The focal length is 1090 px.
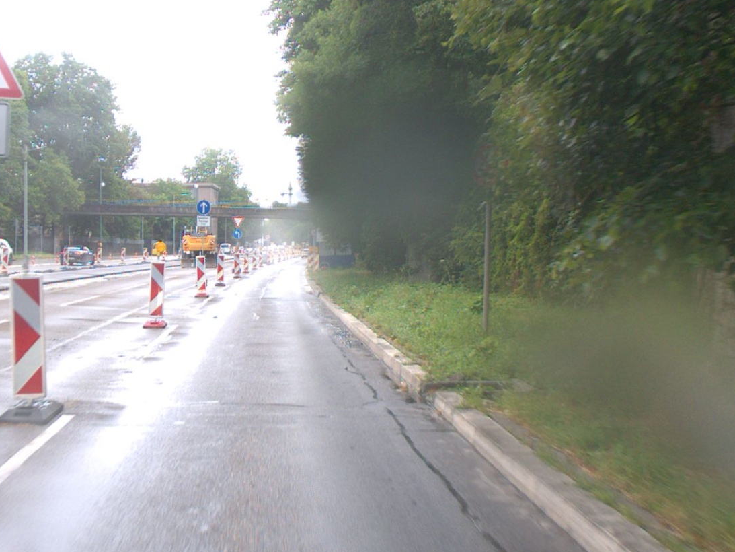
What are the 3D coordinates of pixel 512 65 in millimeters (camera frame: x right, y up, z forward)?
(1141, 1584, 8671)

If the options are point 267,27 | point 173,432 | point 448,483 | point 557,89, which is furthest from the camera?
point 267,27

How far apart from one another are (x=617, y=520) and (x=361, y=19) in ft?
101

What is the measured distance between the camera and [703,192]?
8.20 metres

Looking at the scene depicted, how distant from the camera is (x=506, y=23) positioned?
8.40 m

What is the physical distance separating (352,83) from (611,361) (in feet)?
70.9

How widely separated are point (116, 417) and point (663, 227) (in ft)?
16.3

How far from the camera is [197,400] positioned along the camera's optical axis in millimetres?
11073

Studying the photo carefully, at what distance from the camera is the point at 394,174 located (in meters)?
33.4

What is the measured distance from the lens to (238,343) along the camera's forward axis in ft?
57.5

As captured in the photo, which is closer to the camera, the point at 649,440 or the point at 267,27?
the point at 649,440

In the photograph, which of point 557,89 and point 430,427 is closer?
point 557,89

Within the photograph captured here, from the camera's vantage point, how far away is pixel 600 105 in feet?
27.6

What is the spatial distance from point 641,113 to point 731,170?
1327mm

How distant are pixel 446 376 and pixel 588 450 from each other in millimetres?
4505

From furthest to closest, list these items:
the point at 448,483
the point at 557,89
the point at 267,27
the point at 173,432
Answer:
1. the point at 267,27
2. the point at 173,432
3. the point at 557,89
4. the point at 448,483

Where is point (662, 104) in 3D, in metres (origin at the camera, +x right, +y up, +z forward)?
(2.29, 1.28, 8.63)

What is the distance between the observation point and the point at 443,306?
1992 cm

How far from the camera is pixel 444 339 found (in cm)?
1547

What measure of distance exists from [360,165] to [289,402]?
26.7 metres

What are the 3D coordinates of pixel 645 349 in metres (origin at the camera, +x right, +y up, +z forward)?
(3.19, -0.80, 12.82)

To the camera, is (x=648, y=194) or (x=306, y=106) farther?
(x=306, y=106)

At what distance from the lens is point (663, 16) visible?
6.78 m
